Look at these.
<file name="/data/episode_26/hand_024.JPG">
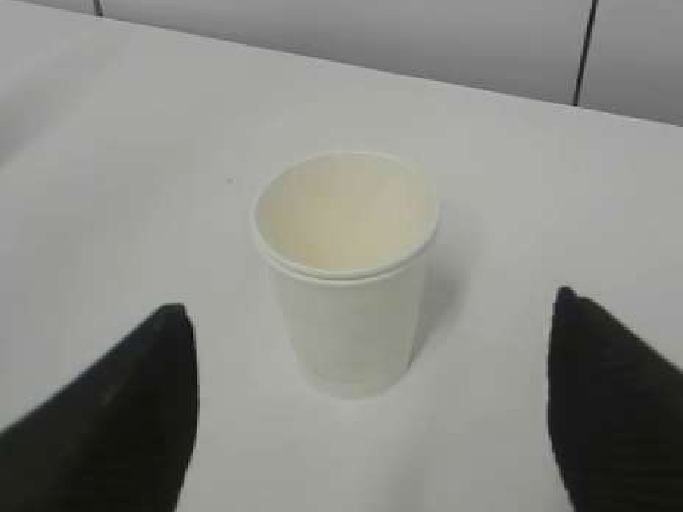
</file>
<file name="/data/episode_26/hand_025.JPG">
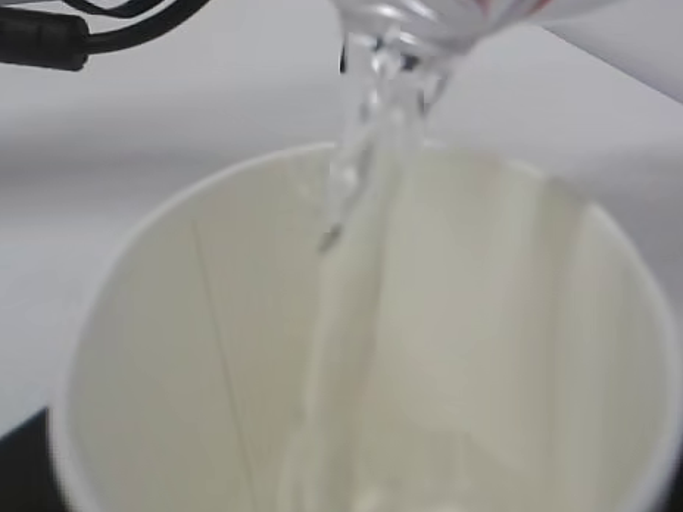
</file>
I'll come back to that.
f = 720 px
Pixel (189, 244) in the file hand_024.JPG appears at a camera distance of 0.394 meters.
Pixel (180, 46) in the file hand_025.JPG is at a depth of 0.542 meters.
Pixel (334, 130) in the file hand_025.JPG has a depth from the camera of 0.414 meters.
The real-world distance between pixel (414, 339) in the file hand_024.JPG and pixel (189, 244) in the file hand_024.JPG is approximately 0.136 meters.
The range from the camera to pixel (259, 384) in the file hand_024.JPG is 0.323 meters.
